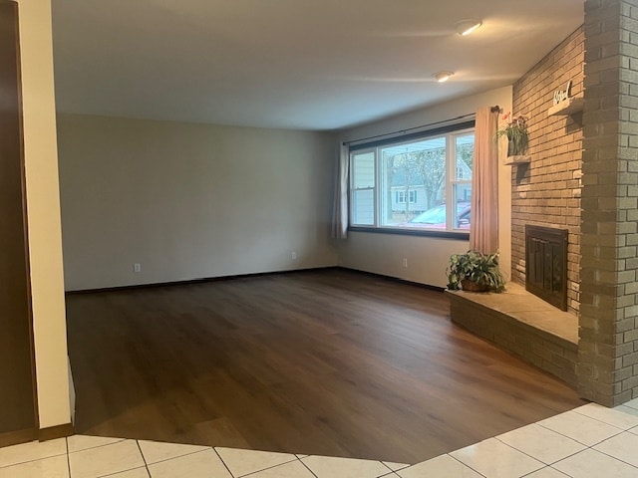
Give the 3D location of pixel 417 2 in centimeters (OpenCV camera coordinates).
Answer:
(60, -144, 284)

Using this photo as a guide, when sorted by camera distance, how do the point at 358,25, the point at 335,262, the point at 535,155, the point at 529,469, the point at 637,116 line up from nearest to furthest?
1. the point at 529,469
2. the point at 637,116
3. the point at 358,25
4. the point at 535,155
5. the point at 335,262

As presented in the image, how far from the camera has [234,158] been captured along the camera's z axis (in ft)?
23.8

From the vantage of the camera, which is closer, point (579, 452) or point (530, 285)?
point (579, 452)

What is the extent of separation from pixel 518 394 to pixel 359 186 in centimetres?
532

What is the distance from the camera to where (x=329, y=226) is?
826cm

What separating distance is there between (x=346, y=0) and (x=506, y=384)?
8.59ft

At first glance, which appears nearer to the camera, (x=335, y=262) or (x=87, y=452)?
(x=87, y=452)

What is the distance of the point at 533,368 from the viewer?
10.9 feet

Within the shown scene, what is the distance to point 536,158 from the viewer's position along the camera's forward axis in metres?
4.32

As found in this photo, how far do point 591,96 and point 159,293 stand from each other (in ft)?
17.8

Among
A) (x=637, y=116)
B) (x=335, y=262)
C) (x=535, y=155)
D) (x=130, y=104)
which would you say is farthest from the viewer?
(x=335, y=262)

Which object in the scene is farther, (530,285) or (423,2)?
(530,285)

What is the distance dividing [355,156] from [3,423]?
639 centimetres

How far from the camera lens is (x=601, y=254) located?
8.90 ft

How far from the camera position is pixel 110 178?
638 cm

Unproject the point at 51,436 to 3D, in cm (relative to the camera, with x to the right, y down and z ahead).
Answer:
(-138, 102, 240)

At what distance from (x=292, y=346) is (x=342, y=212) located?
4236mm

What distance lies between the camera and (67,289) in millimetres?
6277

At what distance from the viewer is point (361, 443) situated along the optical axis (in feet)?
7.70

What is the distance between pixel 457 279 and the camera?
4758 millimetres

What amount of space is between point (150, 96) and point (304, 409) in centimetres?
394

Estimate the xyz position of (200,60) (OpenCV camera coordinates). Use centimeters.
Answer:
(-99, -150, 390)
